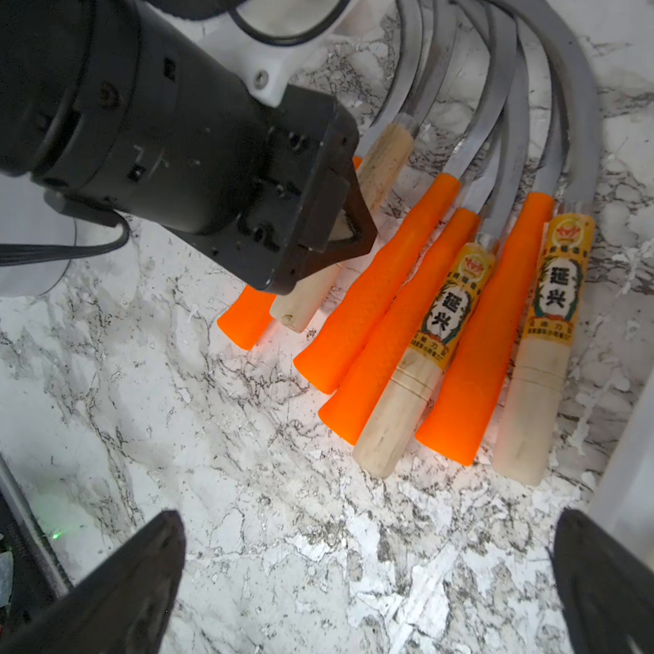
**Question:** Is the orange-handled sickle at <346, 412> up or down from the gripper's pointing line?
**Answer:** down

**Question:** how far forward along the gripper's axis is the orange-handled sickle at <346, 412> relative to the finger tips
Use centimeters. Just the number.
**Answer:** 11.1

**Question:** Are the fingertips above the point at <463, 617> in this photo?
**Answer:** yes

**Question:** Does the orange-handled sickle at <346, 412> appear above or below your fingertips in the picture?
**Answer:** above

